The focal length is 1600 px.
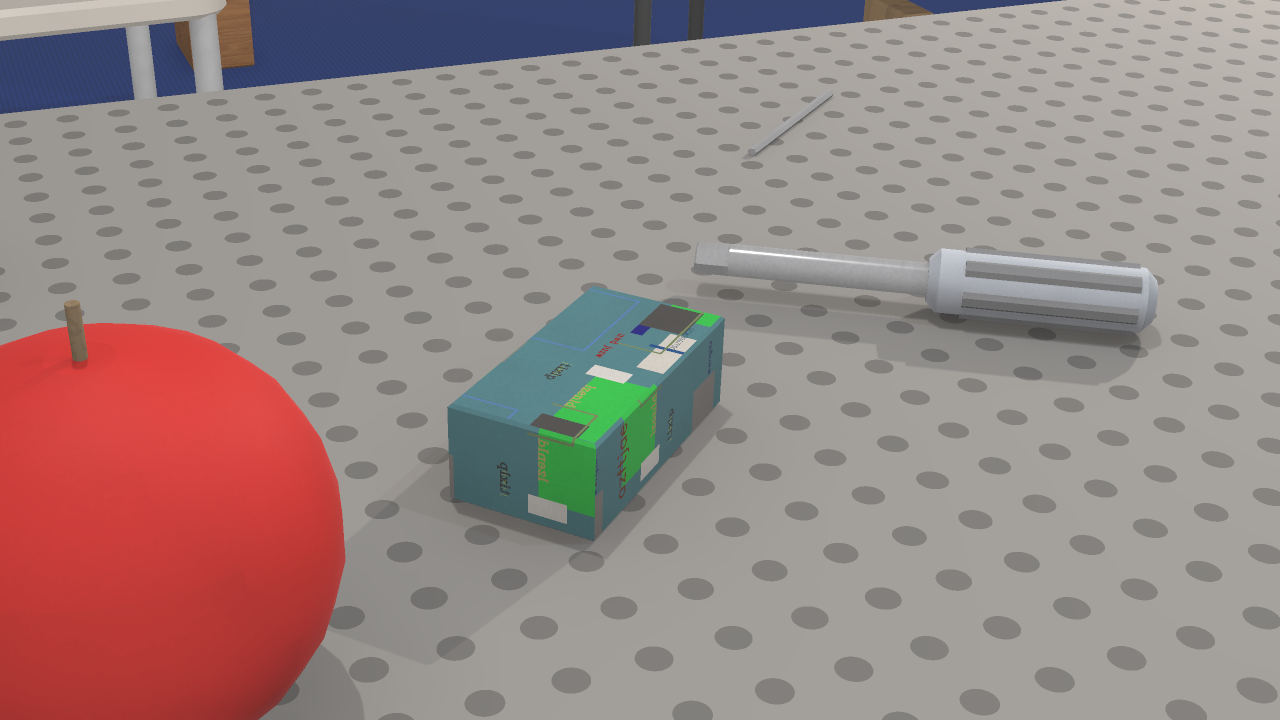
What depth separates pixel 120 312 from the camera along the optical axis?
0.448 m

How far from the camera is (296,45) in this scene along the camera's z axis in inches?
116.16

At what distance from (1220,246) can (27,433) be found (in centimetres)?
38.6

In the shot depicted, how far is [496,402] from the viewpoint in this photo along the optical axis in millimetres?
359

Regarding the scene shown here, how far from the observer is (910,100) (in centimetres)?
62.6

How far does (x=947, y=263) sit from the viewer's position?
1.479 ft

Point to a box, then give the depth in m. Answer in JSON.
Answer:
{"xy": [585, 411], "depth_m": 0.357}

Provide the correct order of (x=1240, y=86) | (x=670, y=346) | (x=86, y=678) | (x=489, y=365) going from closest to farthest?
1. (x=86, y=678)
2. (x=670, y=346)
3. (x=489, y=365)
4. (x=1240, y=86)

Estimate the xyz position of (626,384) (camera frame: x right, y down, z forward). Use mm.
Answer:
(-3, 6, 368)

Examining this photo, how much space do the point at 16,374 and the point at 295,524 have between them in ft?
0.170

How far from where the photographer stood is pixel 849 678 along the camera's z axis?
1.044 feet

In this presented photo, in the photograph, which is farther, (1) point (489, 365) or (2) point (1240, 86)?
(2) point (1240, 86)

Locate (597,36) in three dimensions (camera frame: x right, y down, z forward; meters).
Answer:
(-0.081, -0.618, 3.053)

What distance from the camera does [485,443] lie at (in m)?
0.358

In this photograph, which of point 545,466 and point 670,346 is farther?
point 670,346

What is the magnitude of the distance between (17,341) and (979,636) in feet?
0.643

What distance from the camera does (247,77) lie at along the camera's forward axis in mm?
2785

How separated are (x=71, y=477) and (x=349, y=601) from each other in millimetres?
97
